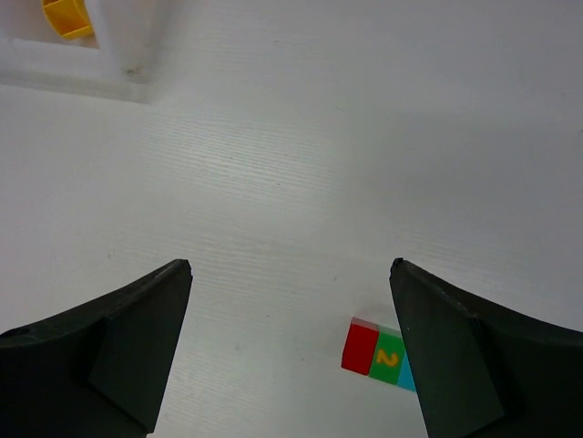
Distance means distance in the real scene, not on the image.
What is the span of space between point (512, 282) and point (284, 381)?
188 millimetres

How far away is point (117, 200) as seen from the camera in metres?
0.328

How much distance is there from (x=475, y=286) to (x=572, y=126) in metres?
0.140

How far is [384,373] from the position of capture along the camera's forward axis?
241mm

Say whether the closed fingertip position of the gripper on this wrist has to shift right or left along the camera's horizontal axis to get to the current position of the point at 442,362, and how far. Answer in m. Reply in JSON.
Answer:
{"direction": "right", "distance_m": 0.042}

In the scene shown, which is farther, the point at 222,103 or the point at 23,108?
the point at 23,108

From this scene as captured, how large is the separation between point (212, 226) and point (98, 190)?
0.120m

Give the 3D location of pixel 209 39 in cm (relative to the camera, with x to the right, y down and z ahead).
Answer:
(-7.3, -16.5, 33.0)

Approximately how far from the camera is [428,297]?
10.7 centimetres

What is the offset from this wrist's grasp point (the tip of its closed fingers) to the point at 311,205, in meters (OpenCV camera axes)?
(0.019, -0.030, 0.146)

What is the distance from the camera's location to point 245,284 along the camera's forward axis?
297 mm

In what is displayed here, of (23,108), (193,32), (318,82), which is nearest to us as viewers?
(318,82)

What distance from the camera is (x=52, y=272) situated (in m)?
0.332

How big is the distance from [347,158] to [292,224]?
0.070 m

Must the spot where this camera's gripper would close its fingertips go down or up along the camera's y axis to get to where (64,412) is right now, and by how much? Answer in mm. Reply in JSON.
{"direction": "down", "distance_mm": 18}

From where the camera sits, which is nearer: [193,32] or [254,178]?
[254,178]

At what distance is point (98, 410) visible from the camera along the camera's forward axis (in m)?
0.081

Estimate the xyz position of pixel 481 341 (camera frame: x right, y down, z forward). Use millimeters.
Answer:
(42, 27, 77)

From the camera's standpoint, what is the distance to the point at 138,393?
0.334 feet

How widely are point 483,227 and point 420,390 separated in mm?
192

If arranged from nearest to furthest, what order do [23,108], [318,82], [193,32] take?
1. [318,82]
2. [193,32]
3. [23,108]

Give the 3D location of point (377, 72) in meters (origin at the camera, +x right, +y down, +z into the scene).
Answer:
(0.074, -0.121, 0.298)

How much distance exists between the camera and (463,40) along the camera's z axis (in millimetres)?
288

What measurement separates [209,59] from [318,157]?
5.46 inches

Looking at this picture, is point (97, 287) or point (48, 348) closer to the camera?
point (48, 348)

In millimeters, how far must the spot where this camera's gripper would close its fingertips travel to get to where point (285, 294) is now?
147

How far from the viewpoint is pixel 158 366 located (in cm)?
11.6
